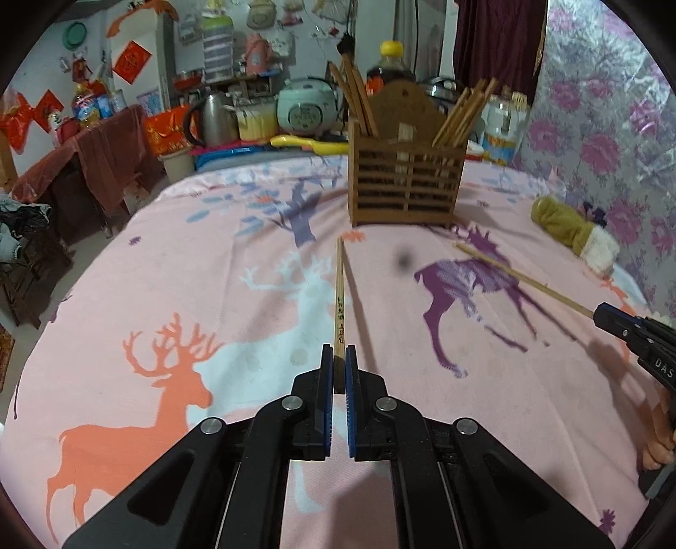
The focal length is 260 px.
**Tell me the distance from the camera to the kettle at (x=211, y=120). Use centimetres. Return JSON.**
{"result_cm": 72.6}

**Tell me the distance from the viewpoint to the rice cooker at (x=304, y=110). Use centimetres. Return JSON.**
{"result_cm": 71.6}

**Give me the depth of the brown slatted wooden utensil holder at (x=405, y=184). Use centimetres. Return JSON.**
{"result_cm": 29.8}

**distance camera the point at (x=493, y=373)
Use centimetres. Return JSON.**
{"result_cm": 17.0}

**quick q: the point at (x=372, y=496) under 20 centimetres from the cam? Return JSON.**
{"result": true}

**For this image, determine the depth of the point at (x=512, y=368). Use centimetres. Return JSON.**
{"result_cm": 17.2}

**Estimate the distance that separates the rice cooker at (x=304, y=110) and the kettle at (x=211, y=120). Use centimetres. Return JSON.**
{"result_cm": 35.6}

**Calculate the distance from the brown slatted wooden utensil holder at (x=405, y=184) to the point at (x=292, y=234). Use centimetres. Return JSON.**
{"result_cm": 15.3}

